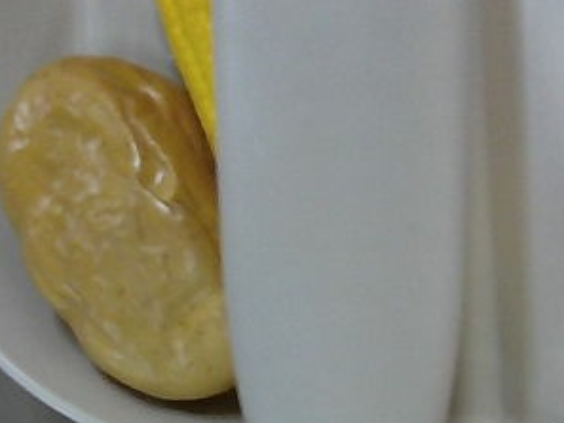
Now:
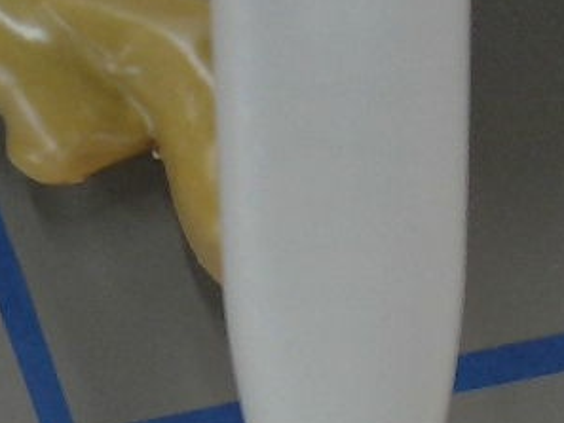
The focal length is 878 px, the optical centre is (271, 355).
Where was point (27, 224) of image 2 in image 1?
out of view
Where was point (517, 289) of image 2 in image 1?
out of view
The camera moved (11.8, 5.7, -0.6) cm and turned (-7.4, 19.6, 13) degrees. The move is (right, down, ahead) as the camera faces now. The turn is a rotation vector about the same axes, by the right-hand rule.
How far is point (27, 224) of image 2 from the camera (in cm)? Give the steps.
Same point in image 1: out of view, so can't triangulate
Estimated depth ≈ 22.8 cm
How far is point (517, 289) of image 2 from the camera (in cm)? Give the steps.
Same point in image 1: out of view, so can't triangulate
Estimated depth ≈ 21.5 cm
